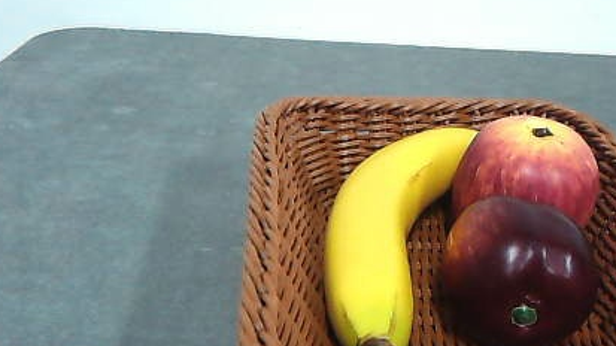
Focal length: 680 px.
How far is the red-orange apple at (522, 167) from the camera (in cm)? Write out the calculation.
Physical size ≈ 6.6 cm
Opposite edges: (459, 163), (598, 173)
Apparent size = √((598 − 459)² + (173 − 163)²) = 139 px
Depth = focal length × physical size ÷ apparent size = 680 × 6.6 ÷ 139 = 32.3 cm
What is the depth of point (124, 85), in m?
0.57
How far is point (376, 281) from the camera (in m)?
0.28
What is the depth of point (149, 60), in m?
0.63
